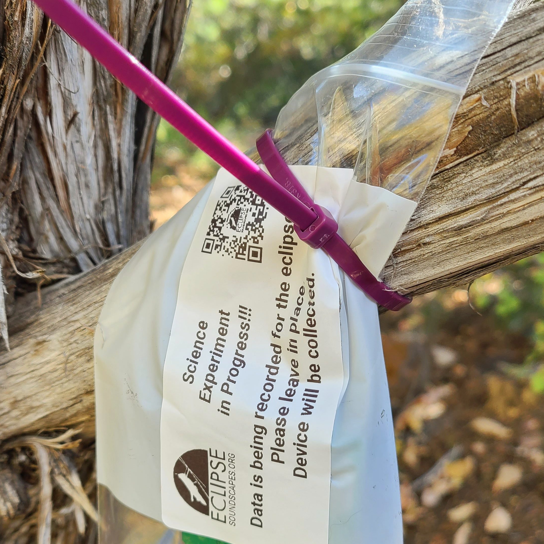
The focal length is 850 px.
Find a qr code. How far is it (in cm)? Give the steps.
Position in the image: (237, 225)
Edges: (230, 256), (246, 187)
Size in pixels = √((246 - 230)² + (256 - 187)²) = 71 px
Actual size ≈ 1.9 cm
Distance from the camera = focal length × actual size / size in pixels = 850 × 1.9 / 71 = 22.7 cm
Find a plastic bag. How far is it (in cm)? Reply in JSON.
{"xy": [144, 321], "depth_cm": 24.4}
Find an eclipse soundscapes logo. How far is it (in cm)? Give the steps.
Position in the image: (208, 482)
Edges: (189, 450), (233, 525)
Size in pixels = √((233 - 189)² + (525 - 450)²) = 87 px
Actual size ≈ 2.5 cm
Distance from the camera = focal length × actual size / size in pixels = 850 × 2.5 / 87 = 24.4 cm
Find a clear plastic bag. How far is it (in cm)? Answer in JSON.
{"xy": [319, 129], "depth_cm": 22.6}
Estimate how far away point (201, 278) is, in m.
0.235
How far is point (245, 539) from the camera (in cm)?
24.2
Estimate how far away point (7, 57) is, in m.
0.240
